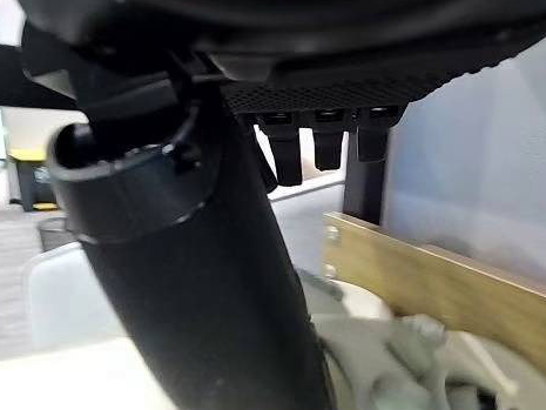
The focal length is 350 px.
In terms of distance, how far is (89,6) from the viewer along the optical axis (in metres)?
0.045

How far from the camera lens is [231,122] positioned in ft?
0.199

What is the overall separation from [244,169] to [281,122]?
56 mm

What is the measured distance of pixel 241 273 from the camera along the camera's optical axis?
62 mm

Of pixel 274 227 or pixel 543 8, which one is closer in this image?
pixel 543 8

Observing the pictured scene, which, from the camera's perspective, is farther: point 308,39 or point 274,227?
point 274,227

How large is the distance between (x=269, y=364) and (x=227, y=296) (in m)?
0.020

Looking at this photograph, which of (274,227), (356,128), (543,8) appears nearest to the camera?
(543,8)

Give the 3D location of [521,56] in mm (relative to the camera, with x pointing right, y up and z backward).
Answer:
(97, 58, -131)

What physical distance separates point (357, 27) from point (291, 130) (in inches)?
2.97

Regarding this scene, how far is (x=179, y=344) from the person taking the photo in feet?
0.215

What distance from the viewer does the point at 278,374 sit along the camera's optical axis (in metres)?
0.074

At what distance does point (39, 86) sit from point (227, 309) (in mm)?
114

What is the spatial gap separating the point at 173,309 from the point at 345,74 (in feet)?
0.163

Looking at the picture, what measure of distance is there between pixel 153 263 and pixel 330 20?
4.4cm

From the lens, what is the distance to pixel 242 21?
0.147 feet

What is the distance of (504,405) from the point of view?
112 mm

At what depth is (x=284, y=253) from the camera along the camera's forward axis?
0.236ft

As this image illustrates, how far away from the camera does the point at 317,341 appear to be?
84 mm

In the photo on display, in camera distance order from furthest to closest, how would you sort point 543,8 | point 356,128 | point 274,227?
point 356,128 → point 274,227 → point 543,8

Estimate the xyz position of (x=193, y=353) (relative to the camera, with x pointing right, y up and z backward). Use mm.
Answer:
(-14, -27, -67)

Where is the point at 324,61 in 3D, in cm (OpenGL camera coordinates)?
(0.8, 2.3, -5.6)
